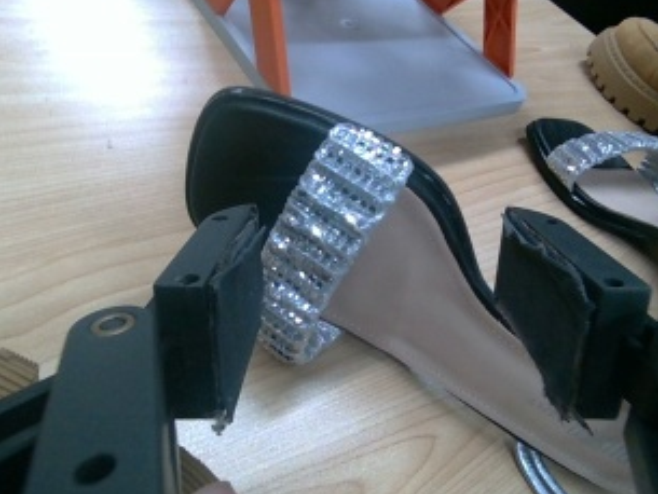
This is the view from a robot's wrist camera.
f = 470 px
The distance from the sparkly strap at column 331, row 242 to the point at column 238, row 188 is 4.6 cm.
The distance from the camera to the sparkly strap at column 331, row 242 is 15.6 cm.
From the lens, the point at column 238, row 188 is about 17.8 cm away.
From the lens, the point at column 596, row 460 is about 19.4 cm away.
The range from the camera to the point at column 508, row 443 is 20.7 cm.
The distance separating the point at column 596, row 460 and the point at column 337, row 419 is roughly 11.3 cm.
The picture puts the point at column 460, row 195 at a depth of 31.1 cm.
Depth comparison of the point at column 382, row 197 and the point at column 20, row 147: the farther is the point at column 20, row 147.
